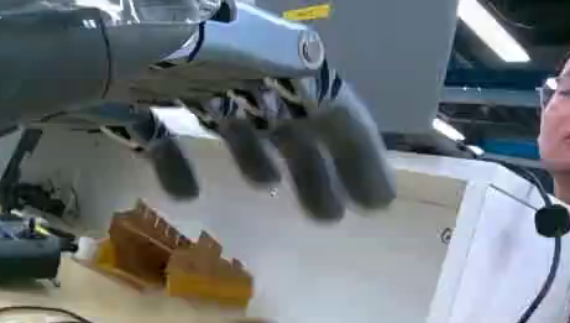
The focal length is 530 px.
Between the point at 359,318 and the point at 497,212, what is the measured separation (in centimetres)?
32.0

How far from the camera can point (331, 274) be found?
70.5 cm

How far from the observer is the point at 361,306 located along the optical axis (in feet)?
2.162

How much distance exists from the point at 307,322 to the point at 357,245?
13.3 centimetres

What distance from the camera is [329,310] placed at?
0.694 meters

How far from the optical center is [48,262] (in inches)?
23.86

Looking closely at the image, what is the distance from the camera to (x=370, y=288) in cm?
65.4

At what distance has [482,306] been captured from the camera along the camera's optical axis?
39.7cm

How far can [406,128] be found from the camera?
42.2 cm

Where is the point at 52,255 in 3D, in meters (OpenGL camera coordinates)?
(-0.272, -0.110, -0.607)

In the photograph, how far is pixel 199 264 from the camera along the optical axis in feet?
2.533

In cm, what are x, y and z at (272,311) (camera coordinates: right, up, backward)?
(-1.9, -22.2, -77.0)

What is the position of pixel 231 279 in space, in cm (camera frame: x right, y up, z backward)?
(-8.1, -18.0, -79.6)

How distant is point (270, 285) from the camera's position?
0.787m
